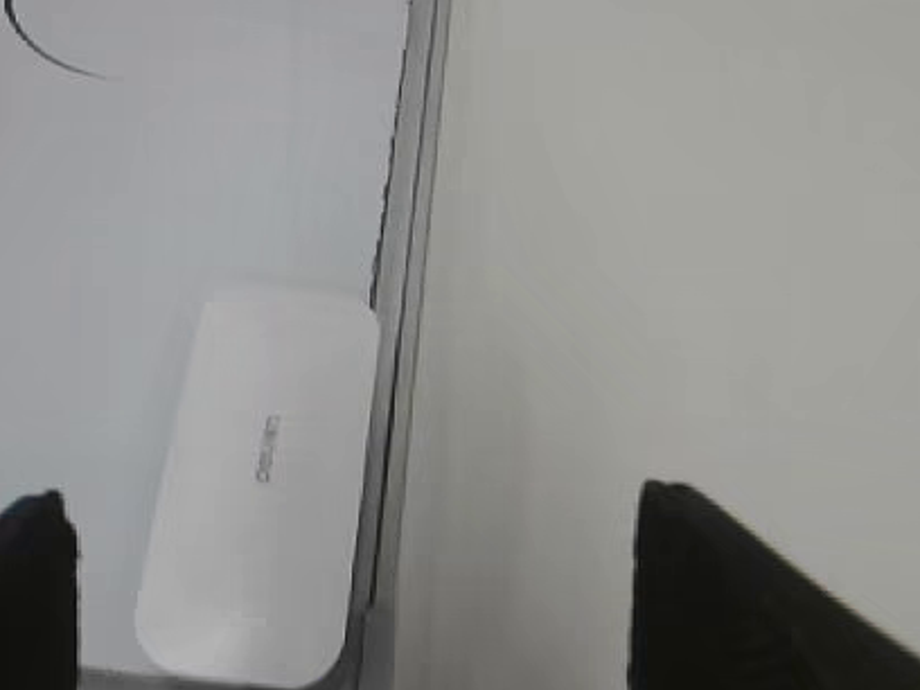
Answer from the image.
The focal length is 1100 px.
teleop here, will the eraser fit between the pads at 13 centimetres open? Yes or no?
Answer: Yes
